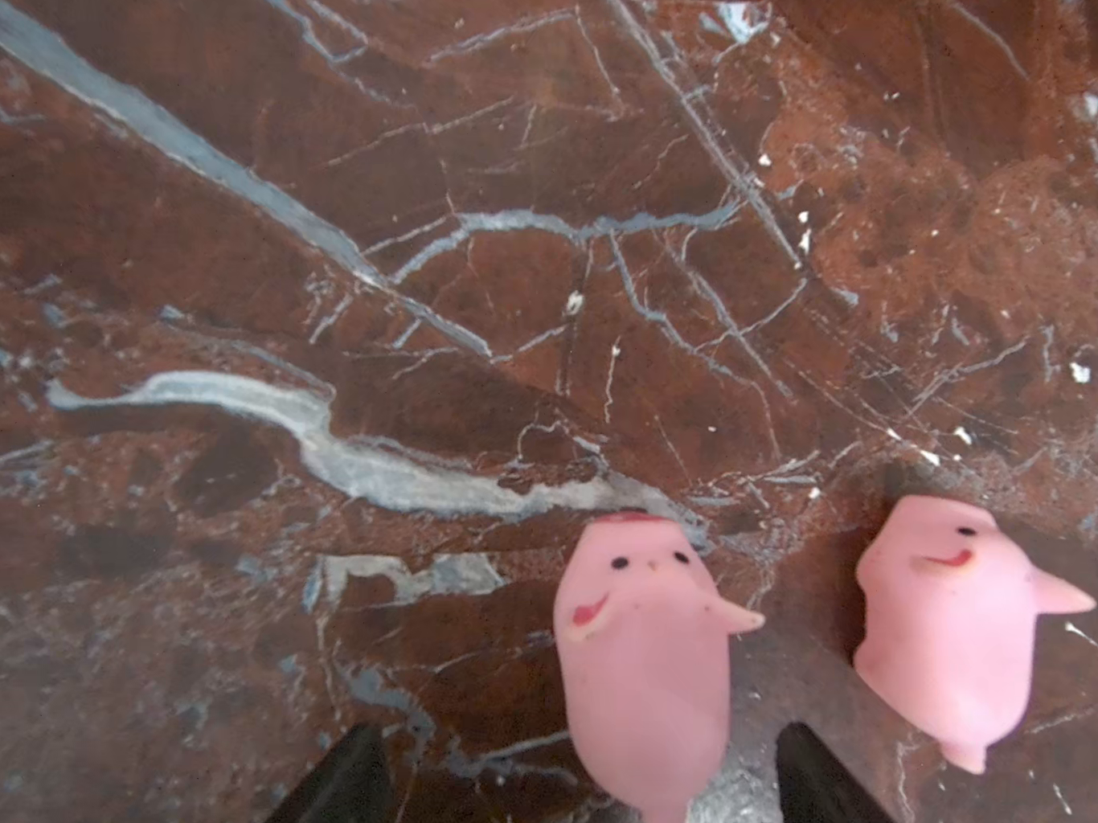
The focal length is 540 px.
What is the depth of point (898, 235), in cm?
13.6
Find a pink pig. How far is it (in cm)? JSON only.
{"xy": [956, 590], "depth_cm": 10.3}
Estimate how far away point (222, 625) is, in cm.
9.9
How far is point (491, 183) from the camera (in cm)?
11.5
